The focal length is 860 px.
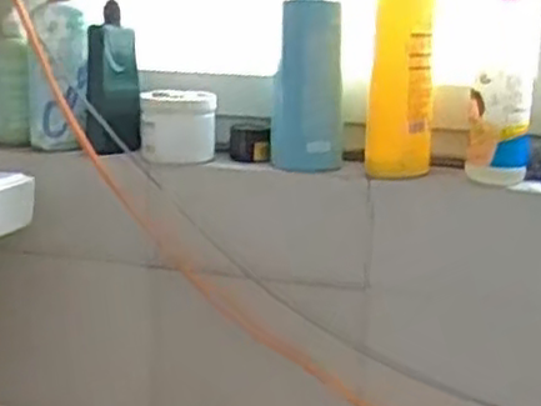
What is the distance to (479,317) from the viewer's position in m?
0.907

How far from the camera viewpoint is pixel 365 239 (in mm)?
927

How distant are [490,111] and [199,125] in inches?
12.48

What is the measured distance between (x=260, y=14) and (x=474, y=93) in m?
0.251

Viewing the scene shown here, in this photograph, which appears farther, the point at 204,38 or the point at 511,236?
the point at 204,38

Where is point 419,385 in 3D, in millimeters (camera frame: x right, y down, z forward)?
(160, 196, 923)

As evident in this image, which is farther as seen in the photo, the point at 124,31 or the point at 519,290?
the point at 124,31

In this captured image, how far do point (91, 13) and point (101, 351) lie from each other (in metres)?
0.407

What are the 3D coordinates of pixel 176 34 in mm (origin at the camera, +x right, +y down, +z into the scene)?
(-108, -195, 988)

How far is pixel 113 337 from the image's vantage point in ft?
3.416

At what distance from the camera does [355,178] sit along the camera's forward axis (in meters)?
0.927

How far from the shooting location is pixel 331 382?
0.936 metres

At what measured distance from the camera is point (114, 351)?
1.045m

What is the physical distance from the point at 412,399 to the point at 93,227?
410 millimetres

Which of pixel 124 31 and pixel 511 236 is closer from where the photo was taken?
pixel 511 236

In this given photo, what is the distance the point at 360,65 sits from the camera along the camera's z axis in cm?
91.2

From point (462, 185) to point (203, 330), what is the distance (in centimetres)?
33.4

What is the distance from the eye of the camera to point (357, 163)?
92.8 cm

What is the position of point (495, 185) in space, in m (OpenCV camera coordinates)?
(0.233, -0.018, 0.887)

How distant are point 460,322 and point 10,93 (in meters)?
0.577

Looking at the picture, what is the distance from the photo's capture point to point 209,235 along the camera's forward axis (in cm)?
93.0
